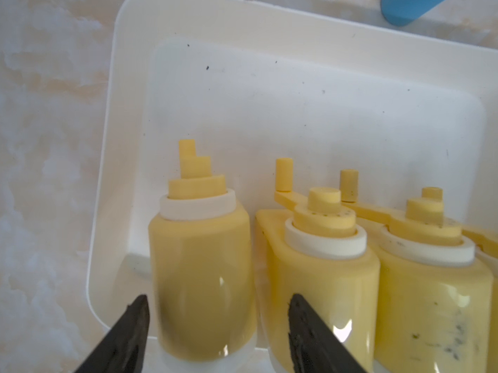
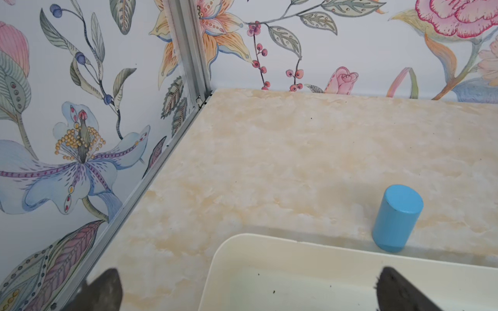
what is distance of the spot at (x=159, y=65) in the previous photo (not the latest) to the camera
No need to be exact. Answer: 16 cm
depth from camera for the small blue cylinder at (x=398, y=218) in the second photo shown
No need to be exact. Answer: 22 cm
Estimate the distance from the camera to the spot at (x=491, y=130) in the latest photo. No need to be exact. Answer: 35 cm
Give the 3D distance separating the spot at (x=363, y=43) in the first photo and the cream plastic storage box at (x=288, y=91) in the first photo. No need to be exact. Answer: 5 cm
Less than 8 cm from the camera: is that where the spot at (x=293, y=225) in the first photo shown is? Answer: No
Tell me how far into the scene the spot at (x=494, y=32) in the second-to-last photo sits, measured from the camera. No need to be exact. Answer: 19 cm
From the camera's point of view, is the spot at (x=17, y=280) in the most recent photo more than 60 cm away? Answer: No
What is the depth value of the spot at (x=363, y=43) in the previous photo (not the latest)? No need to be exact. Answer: 15 cm
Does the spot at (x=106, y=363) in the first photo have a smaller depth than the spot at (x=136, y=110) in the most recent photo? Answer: Yes
